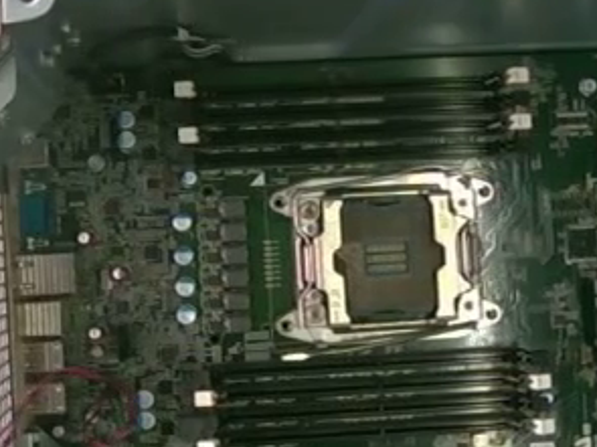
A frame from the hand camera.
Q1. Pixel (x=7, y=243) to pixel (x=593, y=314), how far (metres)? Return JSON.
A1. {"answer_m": 0.263}

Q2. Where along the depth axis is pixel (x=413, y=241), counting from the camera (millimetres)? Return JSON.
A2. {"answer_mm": 368}

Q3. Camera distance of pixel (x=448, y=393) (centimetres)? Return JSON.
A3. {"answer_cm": 36.8}

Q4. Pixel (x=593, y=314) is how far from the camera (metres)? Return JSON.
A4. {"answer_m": 0.381}

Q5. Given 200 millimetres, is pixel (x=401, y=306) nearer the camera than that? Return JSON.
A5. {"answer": false}

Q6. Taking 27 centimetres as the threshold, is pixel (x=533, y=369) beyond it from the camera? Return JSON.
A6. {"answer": true}

